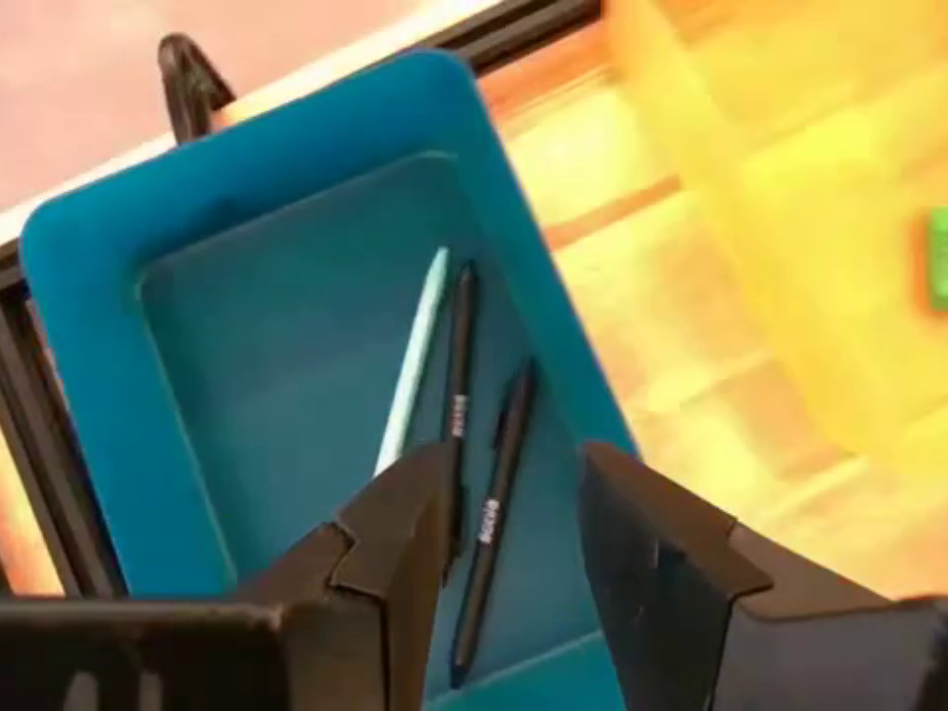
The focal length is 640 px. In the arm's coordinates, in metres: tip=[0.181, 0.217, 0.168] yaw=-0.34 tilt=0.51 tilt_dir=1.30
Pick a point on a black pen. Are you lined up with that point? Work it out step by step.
Black pen: pixel (512, 423)
Spot straight below the gripper: (504, 468)
Gap right in the image ≈ 0.005 m
Gap up in the image ≈ 0.020 m
Image right, in the arm's axes = (cos(yaw), sin(yaw)) = (cos(-0.34), sin(-0.34)) = (0.943, -0.333)
Image up, in the arm's axes = (-sin(yaw), cos(yaw)) = (0.333, 0.943)
Move = gap right * image right + gap up * image up = 0.005 * (0.943, -0.333) + 0.020 * (0.333, 0.943) = (0.011, 0.017) m
Goal = tip + move = (0.181, 0.217) + (0.011, 0.017) = (0.192, 0.234) m
Distance to move = sqrt(0.011^2 + 0.017^2) = 0.02025 m
Lined up (within 0.02 m)? 0.02025 >= 0.02, so no
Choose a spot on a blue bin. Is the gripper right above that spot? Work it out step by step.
Blue bin: pixel (228, 265)
Spot straight below the gripper: (504, 468)
Gap right in the image ≈ -0.131 m
Gap up in the image ≈ 0.097 m
Image right, in the arm's axes = (cos(yaw), sin(yaw)) = (cos(-0.34), sin(-0.34)) = (0.943, -0.333)
Image up, in the arm's axes = (-sin(yaw), cos(yaw)) = (0.333, 0.943)
Move = gap right * image right + gap up * image up = -0.131 * (0.943, -0.333) + 0.097 * (0.333, 0.943) = (-0.091, 0.135) m
Goal = tip + move = (0.181, 0.217) + (-0.091, 0.135) = (0.090, 0.352) m
Distance to move = sqrt((-0.091)^2 + 0.135^2) = 0.163 m
Lined up (within 0.02 m)? 0.163 >= 0.02, so no
